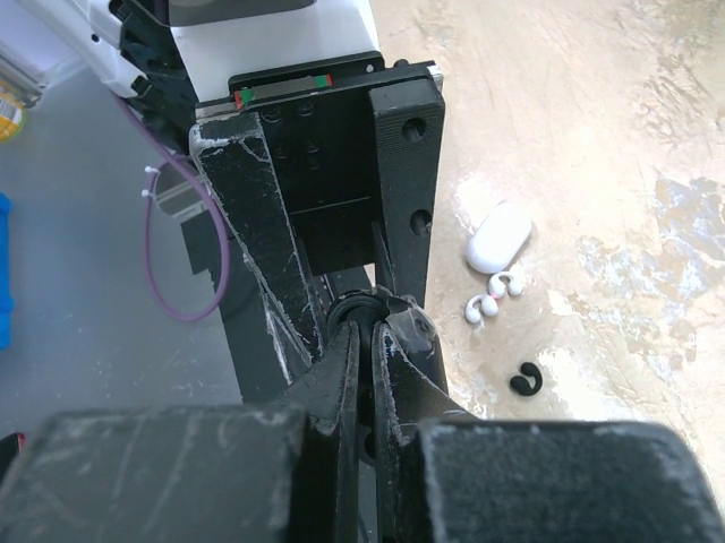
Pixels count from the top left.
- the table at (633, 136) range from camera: 15.5 in
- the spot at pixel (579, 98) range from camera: 16.5 in
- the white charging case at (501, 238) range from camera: 14.7 in
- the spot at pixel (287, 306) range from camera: 6.0 in
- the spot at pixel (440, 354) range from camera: 5.8 in
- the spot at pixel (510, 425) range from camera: 1.3 in
